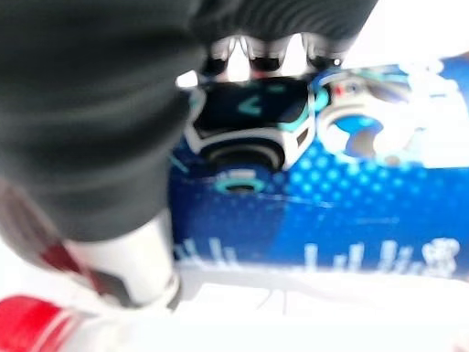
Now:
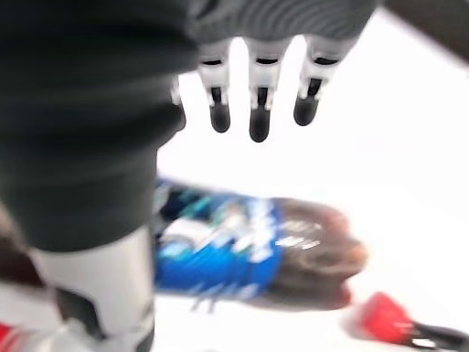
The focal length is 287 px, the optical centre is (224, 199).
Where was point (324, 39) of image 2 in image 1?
on the gripper
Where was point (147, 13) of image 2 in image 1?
on the gripper
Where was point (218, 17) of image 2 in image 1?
on the gripper
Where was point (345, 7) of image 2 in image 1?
on the gripper
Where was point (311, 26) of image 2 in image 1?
on the gripper
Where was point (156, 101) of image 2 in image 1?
on the gripper
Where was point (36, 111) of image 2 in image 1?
on the gripper
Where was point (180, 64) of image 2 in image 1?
on the gripper
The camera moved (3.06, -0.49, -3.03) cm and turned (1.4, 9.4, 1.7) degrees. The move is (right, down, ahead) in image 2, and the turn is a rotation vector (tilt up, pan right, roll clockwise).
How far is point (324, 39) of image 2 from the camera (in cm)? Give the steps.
In image 1: it moves with the camera, so can't triangulate
Depth ≈ 10.1 cm
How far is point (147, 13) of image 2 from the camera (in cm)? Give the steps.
In image 1: it moves with the camera, so can't triangulate
Depth ≈ 5.1 cm
